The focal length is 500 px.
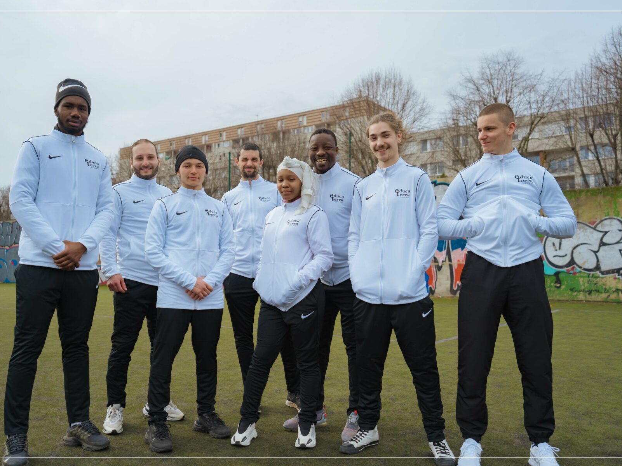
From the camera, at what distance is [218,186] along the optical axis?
20676 mm

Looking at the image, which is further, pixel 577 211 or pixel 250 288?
pixel 577 211

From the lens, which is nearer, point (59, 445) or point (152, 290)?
point (59, 445)

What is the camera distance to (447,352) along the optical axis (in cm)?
670

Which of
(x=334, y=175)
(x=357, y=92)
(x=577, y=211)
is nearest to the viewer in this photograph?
(x=334, y=175)

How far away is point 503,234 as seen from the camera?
314 centimetres

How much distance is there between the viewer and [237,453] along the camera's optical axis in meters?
3.21

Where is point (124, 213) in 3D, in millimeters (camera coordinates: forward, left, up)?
(4117, 1573, 164)

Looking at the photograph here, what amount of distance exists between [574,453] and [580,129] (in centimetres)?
2245

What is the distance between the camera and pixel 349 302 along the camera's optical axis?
3.74 meters

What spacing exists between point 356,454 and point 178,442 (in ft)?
4.01

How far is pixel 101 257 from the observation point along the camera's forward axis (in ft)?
13.3

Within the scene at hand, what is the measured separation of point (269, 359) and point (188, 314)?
68 cm

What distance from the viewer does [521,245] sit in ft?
10.3

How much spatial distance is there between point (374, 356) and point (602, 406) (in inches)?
94.1

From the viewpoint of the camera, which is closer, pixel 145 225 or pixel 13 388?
pixel 13 388

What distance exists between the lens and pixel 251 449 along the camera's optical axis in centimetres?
329

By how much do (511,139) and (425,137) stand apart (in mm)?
19616

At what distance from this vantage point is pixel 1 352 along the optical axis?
6.43 meters

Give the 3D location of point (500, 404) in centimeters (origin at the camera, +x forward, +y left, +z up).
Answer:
(442, -165, -150)

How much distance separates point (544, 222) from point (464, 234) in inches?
18.8

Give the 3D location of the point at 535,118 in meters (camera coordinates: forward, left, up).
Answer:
(21.09, -9.29, 4.77)

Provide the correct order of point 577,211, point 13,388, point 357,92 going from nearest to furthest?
point 13,388
point 577,211
point 357,92
